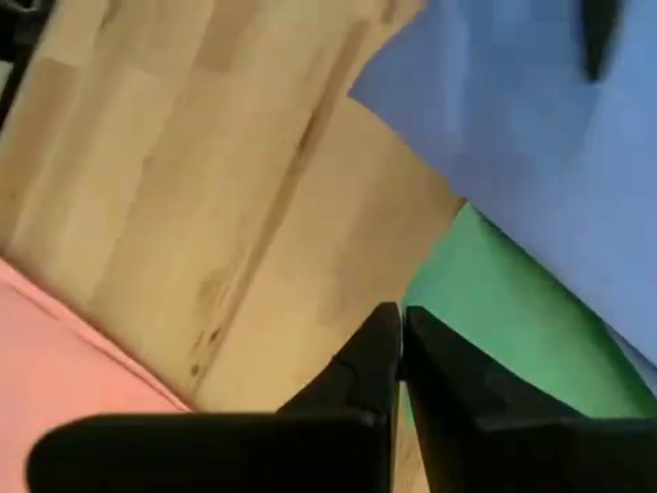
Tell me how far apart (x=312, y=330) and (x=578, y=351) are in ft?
0.362

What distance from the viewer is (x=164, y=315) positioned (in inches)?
9.55

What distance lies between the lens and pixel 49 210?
292mm

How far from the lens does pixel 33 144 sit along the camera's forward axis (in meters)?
0.307

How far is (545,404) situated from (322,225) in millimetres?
158

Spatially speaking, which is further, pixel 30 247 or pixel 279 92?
pixel 30 247

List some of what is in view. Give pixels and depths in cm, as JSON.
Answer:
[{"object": "green sheet", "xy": [512, 336], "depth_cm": 16.5}]

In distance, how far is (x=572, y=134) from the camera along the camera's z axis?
0.543ft

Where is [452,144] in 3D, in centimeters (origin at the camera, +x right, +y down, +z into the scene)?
(5.2, -4.3, 18.2)

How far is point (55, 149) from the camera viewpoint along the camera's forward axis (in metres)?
0.298

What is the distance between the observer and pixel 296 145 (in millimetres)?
222

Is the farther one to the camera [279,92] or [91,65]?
[91,65]

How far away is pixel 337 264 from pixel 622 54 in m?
0.143

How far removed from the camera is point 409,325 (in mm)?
91

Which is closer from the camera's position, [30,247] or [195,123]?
[195,123]

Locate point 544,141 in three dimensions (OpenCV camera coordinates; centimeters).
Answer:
(8.6, -4.2, 16.9)

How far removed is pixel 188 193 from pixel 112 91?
0.311 feet

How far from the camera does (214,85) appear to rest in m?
0.249
